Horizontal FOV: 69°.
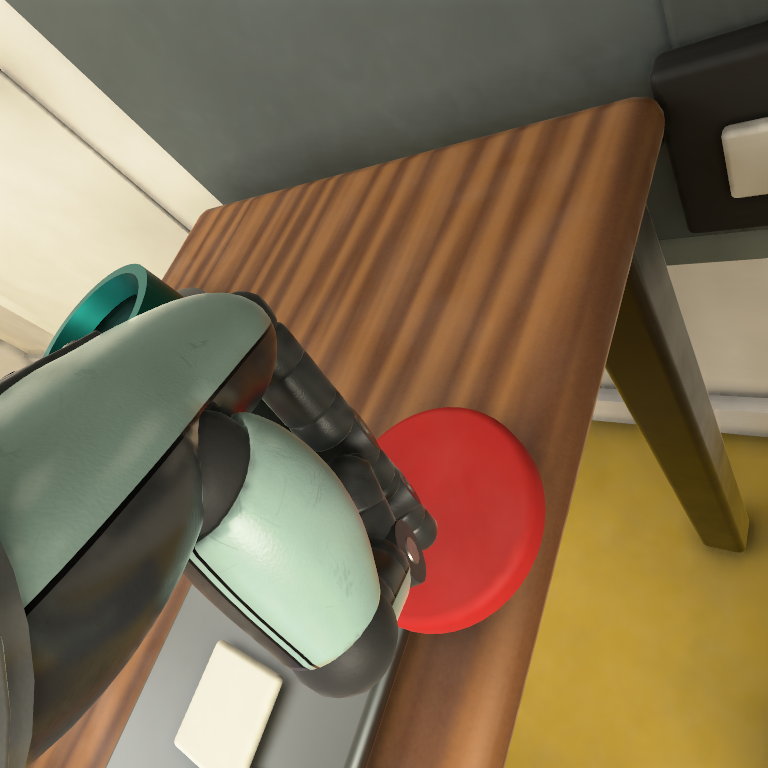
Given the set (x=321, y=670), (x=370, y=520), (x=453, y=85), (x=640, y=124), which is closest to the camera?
(x=321, y=670)

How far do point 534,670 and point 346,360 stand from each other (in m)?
0.804

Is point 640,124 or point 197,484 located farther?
point 640,124

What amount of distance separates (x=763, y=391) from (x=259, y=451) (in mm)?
970

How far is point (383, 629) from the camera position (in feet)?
0.351

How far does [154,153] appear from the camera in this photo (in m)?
0.666

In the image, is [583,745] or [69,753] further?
[583,745]

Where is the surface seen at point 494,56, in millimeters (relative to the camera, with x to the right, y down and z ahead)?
(77, -228, 390)

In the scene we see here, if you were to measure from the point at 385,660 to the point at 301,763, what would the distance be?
0.557 ft

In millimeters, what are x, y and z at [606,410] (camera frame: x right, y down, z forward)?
(412, 49, 1036)

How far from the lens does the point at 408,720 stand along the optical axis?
0.754 feet

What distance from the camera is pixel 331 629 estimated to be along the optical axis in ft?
0.318

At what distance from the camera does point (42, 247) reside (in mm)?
1077

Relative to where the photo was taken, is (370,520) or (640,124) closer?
(370,520)

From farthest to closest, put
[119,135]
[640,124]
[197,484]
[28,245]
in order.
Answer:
[28,245] > [119,135] > [640,124] > [197,484]

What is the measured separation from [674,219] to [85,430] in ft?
1.644

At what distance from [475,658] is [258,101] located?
0.491 meters

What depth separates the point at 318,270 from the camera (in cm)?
43.8

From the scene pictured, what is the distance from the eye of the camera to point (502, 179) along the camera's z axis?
36.6cm

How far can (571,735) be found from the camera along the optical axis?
86.2 cm

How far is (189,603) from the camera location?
0.318m

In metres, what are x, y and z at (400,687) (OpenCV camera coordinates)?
(0.007, 0.129, 0.238)

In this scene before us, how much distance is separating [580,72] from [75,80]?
522 millimetres
